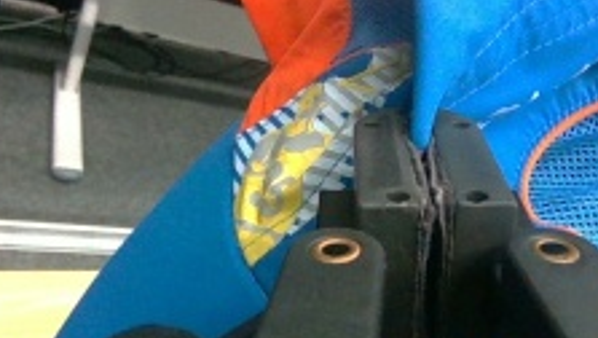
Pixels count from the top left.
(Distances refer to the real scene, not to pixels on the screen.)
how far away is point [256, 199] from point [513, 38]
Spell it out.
three inches
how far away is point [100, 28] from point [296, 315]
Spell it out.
eighty-three inches
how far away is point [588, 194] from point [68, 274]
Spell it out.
eighteen inches
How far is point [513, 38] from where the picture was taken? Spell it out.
five inches
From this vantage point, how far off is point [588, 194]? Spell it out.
five inches
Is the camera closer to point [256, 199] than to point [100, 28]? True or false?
true
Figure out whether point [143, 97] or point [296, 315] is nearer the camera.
point [296, 315]
